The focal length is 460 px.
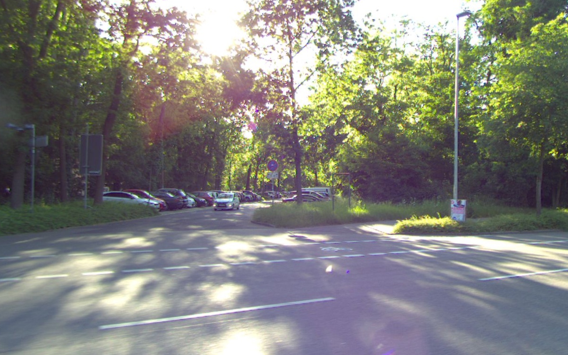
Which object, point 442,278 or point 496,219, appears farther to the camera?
point 496,219

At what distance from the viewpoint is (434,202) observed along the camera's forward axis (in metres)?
27.3

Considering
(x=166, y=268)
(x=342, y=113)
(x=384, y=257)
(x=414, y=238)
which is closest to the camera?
(x=166, y=268)

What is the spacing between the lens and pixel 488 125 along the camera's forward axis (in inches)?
822

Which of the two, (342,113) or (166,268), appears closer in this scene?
(166,268)

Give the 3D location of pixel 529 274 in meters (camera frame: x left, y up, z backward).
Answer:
(-4.16, -1.59, -7.70)

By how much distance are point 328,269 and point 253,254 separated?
2475mm

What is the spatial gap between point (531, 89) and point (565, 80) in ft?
4.32

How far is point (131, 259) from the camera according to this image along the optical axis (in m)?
9.47

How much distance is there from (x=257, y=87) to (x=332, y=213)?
53.0 ft

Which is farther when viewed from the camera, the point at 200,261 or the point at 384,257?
the point at 384,257

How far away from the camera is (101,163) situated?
27.3 m

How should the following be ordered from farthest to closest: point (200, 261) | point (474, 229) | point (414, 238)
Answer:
point (474, 229) > point (414, 238) > point (200, 261)

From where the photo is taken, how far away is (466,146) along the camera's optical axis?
42.1 meters

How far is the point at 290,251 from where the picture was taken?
10774 millimetres

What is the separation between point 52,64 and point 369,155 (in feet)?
73.9

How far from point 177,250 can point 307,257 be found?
10.2 ft

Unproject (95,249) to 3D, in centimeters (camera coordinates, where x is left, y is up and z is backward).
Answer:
(439, -162, -1091)

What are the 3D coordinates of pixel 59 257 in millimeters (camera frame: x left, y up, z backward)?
(4557, -1569, -9526)

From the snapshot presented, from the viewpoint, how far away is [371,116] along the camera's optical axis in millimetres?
38853

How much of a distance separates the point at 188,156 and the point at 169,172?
3.63 meters

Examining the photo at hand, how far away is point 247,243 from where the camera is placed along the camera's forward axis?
12493 mm

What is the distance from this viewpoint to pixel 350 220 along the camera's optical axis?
21754mm
